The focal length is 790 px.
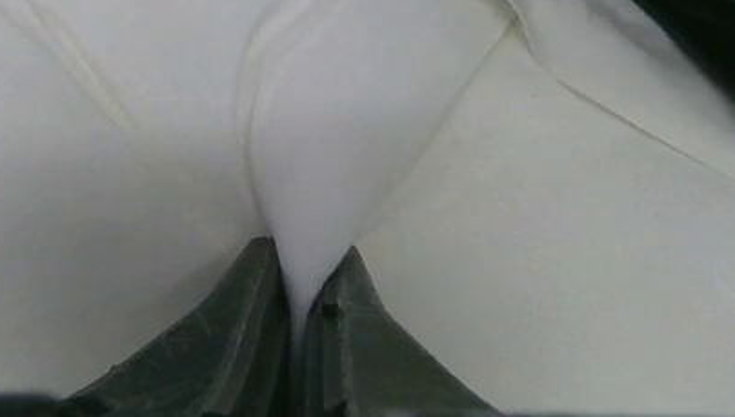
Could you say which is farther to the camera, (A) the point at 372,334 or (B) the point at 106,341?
(B) the point at 106,341

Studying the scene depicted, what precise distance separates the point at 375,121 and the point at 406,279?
1.29 inches

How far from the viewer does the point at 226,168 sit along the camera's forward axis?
0.15 meters

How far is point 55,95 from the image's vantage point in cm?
15.3

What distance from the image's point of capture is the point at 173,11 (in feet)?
0.53

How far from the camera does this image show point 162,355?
0.297ft

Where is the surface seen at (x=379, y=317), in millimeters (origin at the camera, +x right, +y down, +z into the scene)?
(1, 14, 104)

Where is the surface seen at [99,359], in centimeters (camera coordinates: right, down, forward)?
(-5.0, 2.8, 14.5)

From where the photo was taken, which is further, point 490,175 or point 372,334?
point 490,175

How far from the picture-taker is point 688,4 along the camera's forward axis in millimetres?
167

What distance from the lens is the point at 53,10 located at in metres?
0.16

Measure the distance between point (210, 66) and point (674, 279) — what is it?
11.1 cm

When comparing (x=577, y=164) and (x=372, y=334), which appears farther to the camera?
(x=577, y=164)

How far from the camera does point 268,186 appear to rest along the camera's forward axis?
0.15 metres

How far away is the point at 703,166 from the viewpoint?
18.5cm

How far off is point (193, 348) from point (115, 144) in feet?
0.24

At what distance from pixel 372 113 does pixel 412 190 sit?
0.02m

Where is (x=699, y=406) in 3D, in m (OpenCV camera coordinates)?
(0.070, 0.042, 0.170)

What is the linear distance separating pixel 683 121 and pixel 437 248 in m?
0.07

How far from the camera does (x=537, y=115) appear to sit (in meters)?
0.18
